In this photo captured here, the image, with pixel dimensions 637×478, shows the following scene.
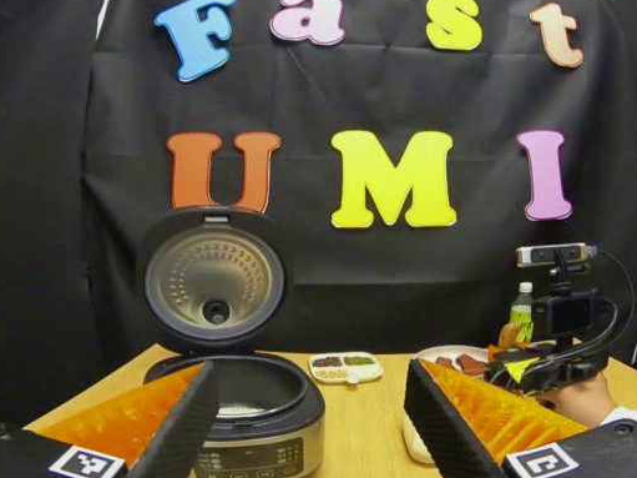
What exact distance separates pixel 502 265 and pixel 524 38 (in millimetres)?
809

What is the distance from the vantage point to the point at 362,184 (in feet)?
3.437

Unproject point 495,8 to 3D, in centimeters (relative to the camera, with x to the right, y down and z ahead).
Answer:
(57.6, -82.8, 98.1)

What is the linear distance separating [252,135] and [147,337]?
71.7cm

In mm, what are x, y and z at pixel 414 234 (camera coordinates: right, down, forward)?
(258, -12, 1047)

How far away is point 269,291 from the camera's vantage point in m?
0.569

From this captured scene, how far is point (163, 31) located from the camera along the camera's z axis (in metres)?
0.995

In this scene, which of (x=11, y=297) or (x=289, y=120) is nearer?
(x=11, y=297)

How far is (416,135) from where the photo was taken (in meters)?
1.038

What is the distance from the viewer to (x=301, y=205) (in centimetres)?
104.7

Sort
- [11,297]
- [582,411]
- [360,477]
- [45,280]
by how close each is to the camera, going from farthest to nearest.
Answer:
[45,280], [11,297], [360,477], [582,411]

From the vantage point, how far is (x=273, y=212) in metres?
1.043

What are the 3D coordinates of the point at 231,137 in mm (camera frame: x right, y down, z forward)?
(-240, -308, 1031)

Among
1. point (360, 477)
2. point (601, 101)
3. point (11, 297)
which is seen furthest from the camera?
point (601, 101)

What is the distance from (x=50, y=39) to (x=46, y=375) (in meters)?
1.034

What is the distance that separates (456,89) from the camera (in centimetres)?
101.5

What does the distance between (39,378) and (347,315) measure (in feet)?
2.879

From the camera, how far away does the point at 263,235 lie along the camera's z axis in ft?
1.737

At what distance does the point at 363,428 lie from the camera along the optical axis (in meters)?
0.583

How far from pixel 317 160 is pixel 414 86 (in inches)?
14.50

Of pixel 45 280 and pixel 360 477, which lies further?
pixel 45 280

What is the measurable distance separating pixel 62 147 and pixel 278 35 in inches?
28.09
